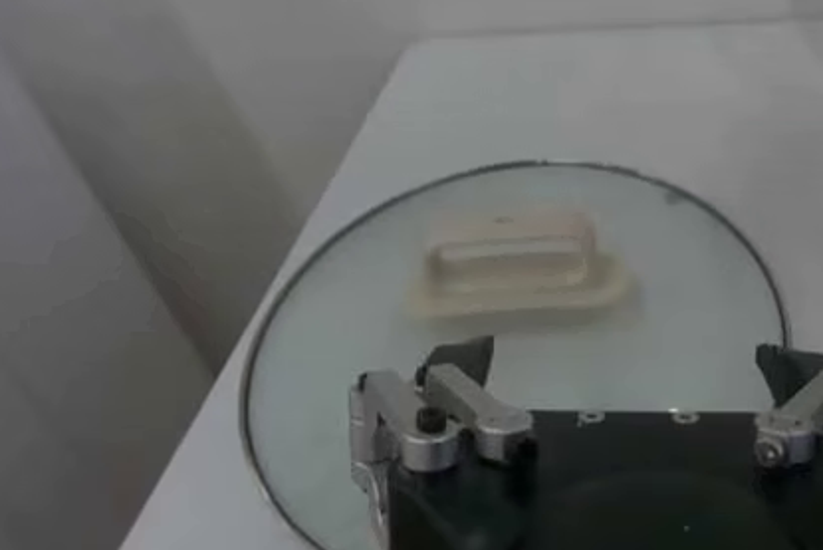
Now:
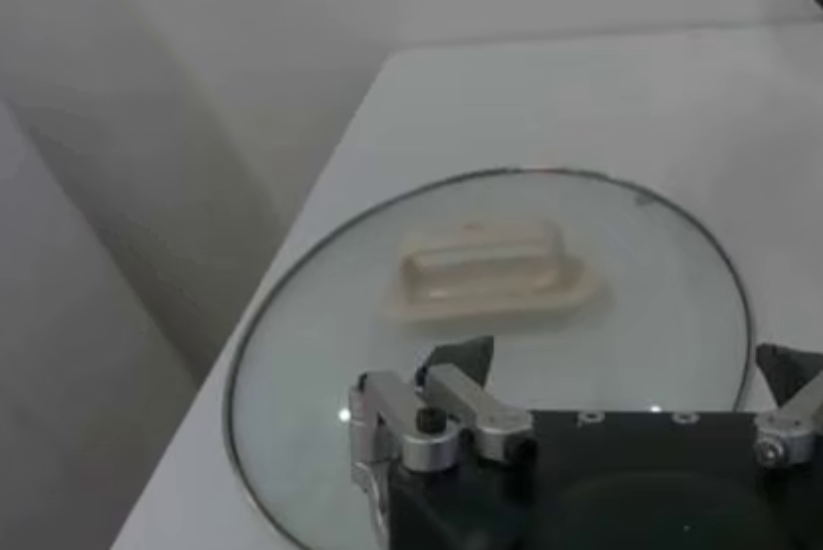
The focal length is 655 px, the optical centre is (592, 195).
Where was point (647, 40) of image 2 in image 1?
[673, 34]
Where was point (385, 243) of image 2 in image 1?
[407, 234]
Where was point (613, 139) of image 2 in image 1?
[640, 134]
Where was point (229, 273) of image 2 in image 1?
[242, 261]
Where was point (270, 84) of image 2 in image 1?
[289, 71]
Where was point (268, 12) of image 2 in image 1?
out of view
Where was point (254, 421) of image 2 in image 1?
[272, 415]
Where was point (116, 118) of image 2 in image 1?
[133, 101]
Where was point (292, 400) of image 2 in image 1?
[310, 394]
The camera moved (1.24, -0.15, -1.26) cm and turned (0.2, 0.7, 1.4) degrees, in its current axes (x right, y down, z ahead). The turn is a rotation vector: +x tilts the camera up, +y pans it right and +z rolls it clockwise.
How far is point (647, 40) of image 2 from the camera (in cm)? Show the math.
Match in image 1: (673, 34)
Lens distortion: small
With the camera's turn undone = (673, 34) rotated by (-0.2, -0.7, -1.4) degrees = (661, 35)
Shift in x = 661 - 647 = 14 px
Pixels from centre = 661 - 592 = 69 px
Depth = (focal length * move right - pixels from centre * move ahead) / shift = (655 * 1.24 - 69 * (-1.26)) / 14 = (812.2 - (-86.94)) / 14 = 899.14 / 14 = 64.2 cm
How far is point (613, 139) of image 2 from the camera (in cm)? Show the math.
Match in image 1: (640, 134)
Lens distortion: small
With the camera's turn undone = (640, 134) rotated by (-0.2, -0.7, -1.4) degrees = (630, 135)
Shift in x = 630 - 613 = 17 px
Pixels from centre = 630 - 592 = 38 px
Depth = (focal length * move right - pixels from centre * move ahead) / shift = (655 * 1.24 - 38 * (-1.26)) / 17 = (812.2 - (-47.88)) / 17 = 860.08 / 17 = 50.6 cm
